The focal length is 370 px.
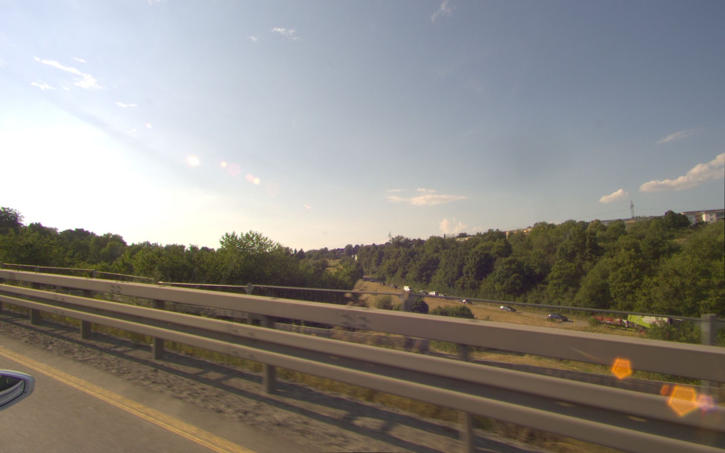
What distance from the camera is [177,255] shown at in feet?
123

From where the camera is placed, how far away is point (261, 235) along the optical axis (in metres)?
46.9

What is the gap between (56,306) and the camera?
18.5ft

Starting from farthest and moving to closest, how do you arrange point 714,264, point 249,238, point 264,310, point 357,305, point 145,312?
point 714,264, point 249,238, point 357,305, point 264,310, point 145,312

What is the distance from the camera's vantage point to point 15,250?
3070 centimetres

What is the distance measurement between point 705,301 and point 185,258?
9190 cm

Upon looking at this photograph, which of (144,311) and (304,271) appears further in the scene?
(304,271)

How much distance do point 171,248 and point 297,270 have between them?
15.1 meters

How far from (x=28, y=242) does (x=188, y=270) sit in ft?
40.5

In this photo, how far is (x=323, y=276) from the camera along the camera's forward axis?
44.7m

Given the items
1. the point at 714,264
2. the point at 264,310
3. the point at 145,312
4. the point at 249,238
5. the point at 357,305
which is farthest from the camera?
the point at 714,264

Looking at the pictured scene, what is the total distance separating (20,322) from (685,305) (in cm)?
9811

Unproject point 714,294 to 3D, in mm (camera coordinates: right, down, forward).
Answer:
(66302, 11004, 69955)

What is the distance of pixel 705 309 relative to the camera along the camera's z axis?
70.9m

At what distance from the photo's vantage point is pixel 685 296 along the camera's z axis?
73341 millimetres

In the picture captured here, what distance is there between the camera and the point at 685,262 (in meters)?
75.9

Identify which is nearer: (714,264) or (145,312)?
(145,312)

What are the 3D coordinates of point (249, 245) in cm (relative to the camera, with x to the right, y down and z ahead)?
(-1414, 140, 4608)

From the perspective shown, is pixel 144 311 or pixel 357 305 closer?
pixel 144 311

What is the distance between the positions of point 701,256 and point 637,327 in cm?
2009

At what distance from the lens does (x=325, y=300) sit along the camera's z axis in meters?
42.9

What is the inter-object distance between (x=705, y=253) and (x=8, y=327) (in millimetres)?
106483

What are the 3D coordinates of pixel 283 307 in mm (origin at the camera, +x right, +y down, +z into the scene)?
(-8485, 7582, 39488)
